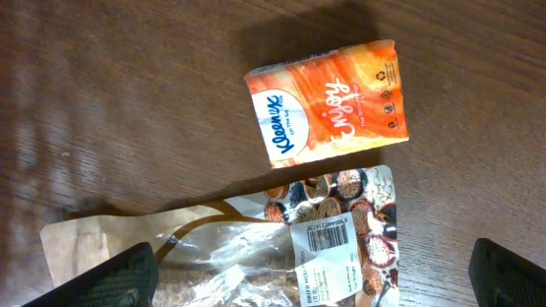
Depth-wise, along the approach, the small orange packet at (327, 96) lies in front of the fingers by 81 millimetres.
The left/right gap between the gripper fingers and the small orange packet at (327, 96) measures 6 millimetres right.
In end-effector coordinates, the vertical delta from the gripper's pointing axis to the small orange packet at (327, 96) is 24 millimetres up.
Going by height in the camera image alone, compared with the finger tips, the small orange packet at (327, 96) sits higher.
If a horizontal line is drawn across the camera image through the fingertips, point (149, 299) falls below it.
